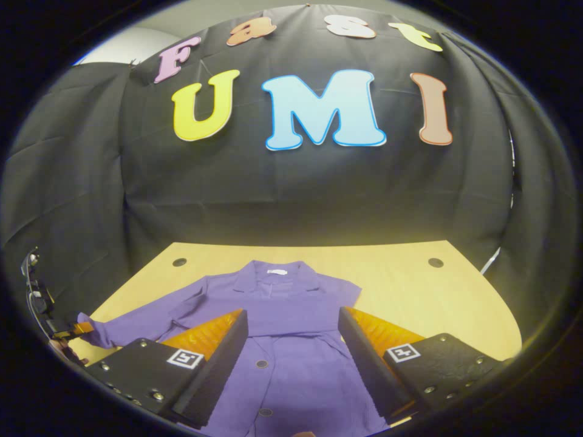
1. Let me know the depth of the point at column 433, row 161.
about 47.3 cm
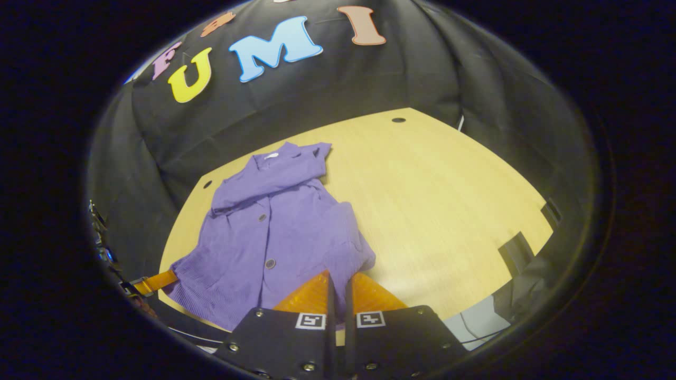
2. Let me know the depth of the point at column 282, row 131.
about 65.7 cm
